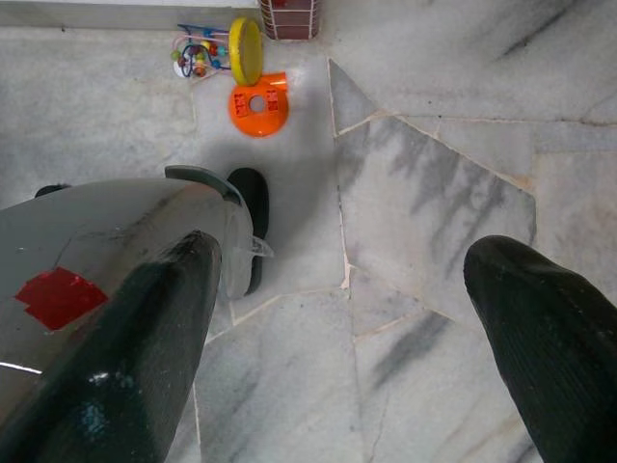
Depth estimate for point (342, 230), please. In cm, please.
Close to 64.4 cm.
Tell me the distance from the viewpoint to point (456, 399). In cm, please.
The camera is 68.6 cm from point (456, 399).
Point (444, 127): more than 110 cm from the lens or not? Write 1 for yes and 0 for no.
0
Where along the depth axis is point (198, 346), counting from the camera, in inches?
Its depth is about 3.6 in.
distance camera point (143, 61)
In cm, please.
Estimated at 59.8 cm.
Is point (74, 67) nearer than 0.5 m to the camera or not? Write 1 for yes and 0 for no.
0
